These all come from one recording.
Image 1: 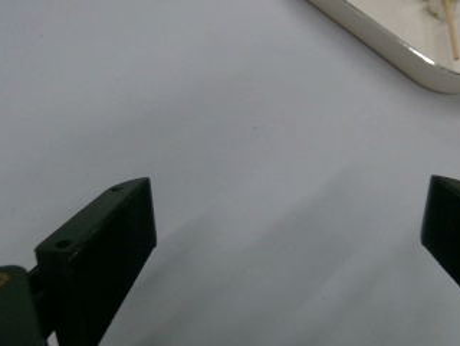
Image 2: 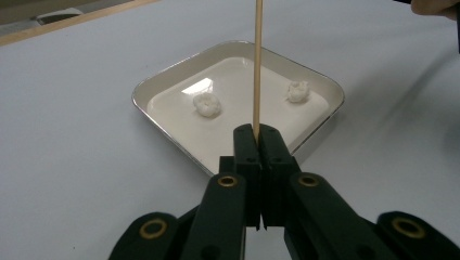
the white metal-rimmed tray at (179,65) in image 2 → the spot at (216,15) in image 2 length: 0.177 m
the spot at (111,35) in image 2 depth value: 0.327 m
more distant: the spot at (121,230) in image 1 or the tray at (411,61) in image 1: the tray at (411,61) in image 1
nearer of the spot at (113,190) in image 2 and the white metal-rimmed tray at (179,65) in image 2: the spot at (113,190) in image 2
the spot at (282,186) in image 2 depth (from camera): 0.074 m
